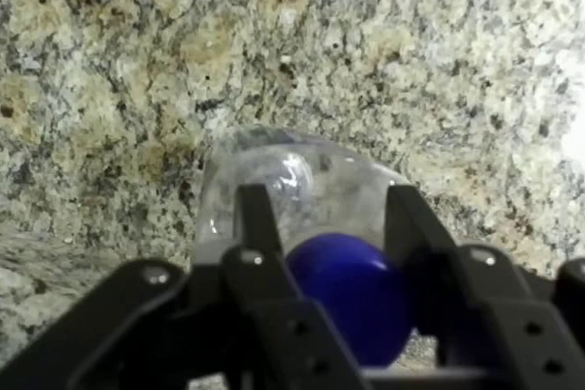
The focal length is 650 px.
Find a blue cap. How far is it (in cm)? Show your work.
Location: (354, 296)
Endpoints: (316, 237), (403, 347)
Apparent size = sqrt((403 - 316)^2 + (347 - 237)^2) = 140 px
True size ≈ 3.0 cm
Depth = focal length * true size / apparent size = 650 * 3.0 / 140 = 13.9 cm
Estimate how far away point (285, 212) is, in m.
0.172
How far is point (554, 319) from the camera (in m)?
0.102
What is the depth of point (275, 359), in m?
0.091
